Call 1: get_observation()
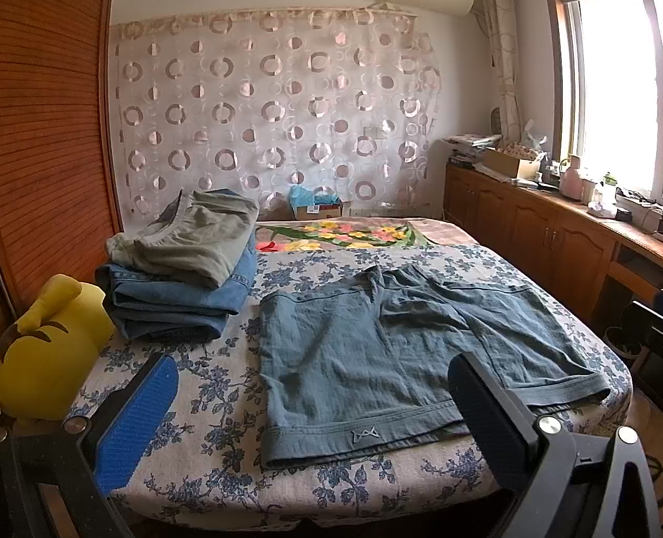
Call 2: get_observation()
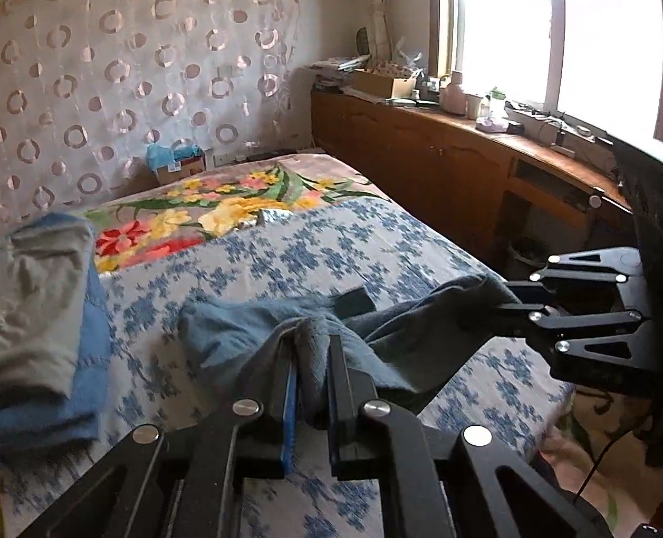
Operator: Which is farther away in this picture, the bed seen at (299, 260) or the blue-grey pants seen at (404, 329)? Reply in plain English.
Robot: The bed, it's more distant.
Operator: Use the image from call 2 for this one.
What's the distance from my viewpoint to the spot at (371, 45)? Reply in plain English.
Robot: 1.79 meters.
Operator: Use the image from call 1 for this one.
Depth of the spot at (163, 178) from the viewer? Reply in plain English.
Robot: I'd say 1.95 meters.
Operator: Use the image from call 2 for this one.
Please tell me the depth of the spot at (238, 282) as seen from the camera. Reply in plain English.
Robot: 0.40 meters from the camera.
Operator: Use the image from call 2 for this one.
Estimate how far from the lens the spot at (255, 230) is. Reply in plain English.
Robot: About 0.50 meters from the camera.
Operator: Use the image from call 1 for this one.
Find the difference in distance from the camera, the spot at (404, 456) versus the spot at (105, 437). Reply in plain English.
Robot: The spot at (404, 456) sits 0.18 meters further back.
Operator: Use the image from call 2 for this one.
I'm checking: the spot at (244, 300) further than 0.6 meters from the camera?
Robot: No.
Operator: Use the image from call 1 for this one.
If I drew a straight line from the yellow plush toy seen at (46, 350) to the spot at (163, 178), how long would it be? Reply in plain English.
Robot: Best guess: 1.86 meters.
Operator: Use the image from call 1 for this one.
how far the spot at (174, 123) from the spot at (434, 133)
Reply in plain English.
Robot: roughly 1.81 meters
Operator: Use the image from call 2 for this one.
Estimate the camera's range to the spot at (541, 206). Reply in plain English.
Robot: Somewhere near 1.10 meters.
